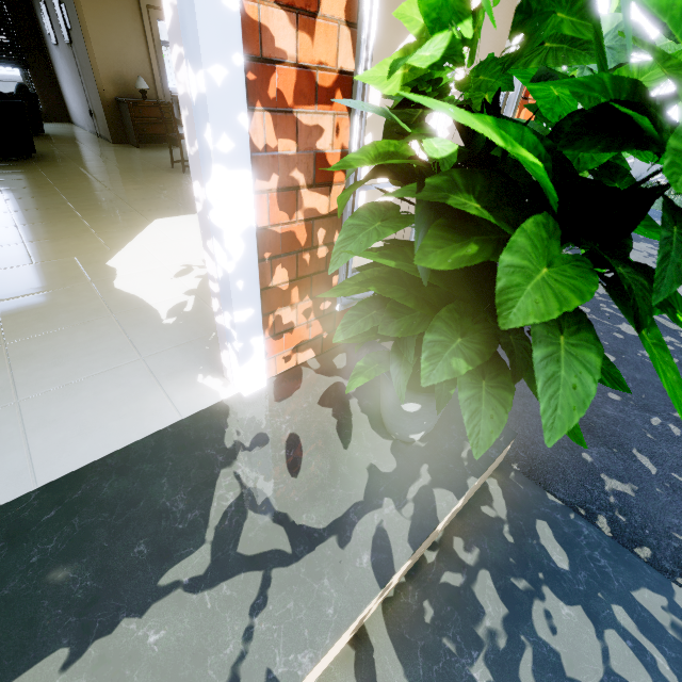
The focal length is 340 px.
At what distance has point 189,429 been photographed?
142 centimetres

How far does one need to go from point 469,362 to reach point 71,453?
1.47 metres

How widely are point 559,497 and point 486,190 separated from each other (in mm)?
1638

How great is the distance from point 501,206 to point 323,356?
1.28 m

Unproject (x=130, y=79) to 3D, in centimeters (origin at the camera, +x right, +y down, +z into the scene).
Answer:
(-419, -521, 679)

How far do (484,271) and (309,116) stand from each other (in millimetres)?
829

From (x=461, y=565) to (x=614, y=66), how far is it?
6.49 ft

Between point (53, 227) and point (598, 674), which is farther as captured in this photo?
point (53, 227)

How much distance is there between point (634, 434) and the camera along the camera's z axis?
6.78 ft

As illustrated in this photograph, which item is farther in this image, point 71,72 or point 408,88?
point 71,72

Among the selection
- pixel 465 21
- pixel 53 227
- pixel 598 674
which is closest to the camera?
pixel 465 21

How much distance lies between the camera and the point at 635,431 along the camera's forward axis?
6.86 ft

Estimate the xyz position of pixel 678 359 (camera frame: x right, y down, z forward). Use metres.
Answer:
(2.73, 0.15, 2.76)

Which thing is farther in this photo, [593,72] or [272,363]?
[593,72]

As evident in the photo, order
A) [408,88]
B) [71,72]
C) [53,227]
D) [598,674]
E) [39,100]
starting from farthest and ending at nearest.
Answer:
[39,100] > [71,72] > [53,227] > [598,674] > [408,88]

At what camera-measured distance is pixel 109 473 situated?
1.24 meters

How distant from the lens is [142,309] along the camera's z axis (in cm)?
213

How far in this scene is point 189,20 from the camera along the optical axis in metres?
0.87

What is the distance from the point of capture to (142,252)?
283 centimetres

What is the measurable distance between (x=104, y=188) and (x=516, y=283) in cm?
531

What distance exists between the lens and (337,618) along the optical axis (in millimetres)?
950

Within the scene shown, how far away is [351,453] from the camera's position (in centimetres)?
139

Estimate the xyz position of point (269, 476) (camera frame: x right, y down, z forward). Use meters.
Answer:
(-0.27, 0.51, 1.28)
